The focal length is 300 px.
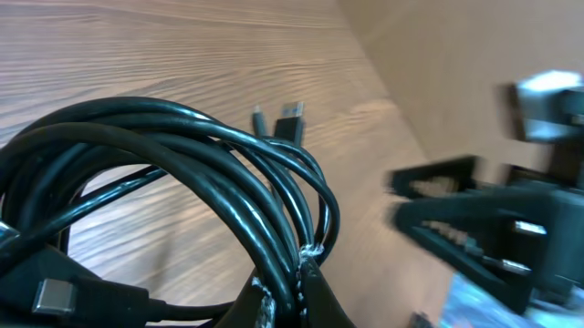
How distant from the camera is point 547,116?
172mm

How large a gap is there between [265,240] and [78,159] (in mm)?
63

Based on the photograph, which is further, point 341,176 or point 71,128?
point 341,176

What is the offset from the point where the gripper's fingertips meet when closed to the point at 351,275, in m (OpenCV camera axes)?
(0.089, 0.131, 0.345)

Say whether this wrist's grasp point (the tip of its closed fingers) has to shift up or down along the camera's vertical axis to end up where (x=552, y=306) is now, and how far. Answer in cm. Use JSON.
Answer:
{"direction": "down", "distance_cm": 3.4}

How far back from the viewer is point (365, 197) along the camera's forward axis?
0.54m

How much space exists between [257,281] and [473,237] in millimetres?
140

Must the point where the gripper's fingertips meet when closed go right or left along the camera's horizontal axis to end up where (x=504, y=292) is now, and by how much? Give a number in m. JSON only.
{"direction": "right", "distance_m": 0.108}

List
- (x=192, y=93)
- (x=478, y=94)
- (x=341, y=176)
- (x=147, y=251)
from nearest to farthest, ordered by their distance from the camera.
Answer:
(x=147, y=251) → (x=192, y=93) → (x=341, y=176) → (x=478, y=94)

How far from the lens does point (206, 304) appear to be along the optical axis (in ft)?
0.95

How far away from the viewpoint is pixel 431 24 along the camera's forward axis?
709 mm

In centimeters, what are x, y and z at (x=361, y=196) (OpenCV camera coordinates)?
(12.4, 5.7, 53.4)

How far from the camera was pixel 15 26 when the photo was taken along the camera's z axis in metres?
0.27

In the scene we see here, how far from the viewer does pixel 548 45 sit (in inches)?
23.26

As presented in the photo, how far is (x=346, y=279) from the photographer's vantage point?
429 mm

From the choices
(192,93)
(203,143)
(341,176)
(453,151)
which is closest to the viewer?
(203,143)

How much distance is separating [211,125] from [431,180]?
0.22 meters

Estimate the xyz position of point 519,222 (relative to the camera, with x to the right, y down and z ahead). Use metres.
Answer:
(0.114, 0.029, 0.148)

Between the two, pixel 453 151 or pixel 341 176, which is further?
pixel 453 151

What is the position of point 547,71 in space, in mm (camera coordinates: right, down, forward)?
(524, -192, 604)

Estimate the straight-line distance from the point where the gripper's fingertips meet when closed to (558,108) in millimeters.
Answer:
183

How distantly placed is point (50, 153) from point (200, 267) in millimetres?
240

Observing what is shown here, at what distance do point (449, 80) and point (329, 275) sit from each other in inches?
22.81

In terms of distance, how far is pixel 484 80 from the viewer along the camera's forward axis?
2.219 feet

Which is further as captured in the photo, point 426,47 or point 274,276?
point 426,47

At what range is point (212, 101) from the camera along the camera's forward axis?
390 mm

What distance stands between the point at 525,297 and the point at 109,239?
297 mm
